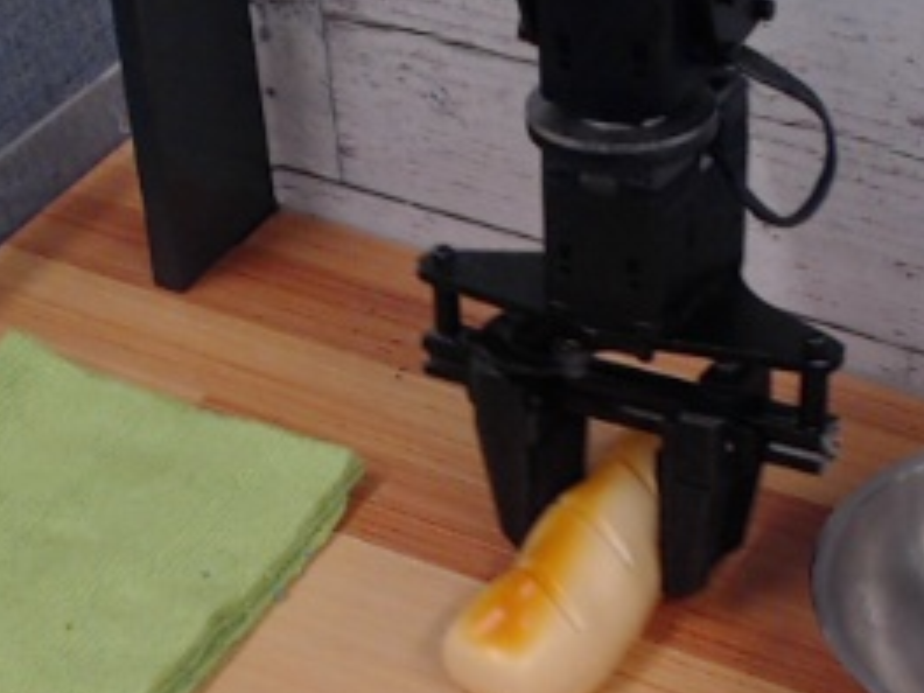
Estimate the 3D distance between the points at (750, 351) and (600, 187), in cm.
4.6
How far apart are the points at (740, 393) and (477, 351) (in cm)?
6.3
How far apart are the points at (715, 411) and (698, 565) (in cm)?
3.9
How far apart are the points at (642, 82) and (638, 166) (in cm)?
1.7
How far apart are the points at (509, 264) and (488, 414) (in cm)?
3.4
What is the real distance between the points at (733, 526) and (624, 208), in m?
0.088
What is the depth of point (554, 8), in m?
0.422
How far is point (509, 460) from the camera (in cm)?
48.9
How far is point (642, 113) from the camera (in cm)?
42.9
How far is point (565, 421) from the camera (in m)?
0.503
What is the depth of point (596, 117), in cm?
43.3
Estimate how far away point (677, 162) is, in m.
0.441
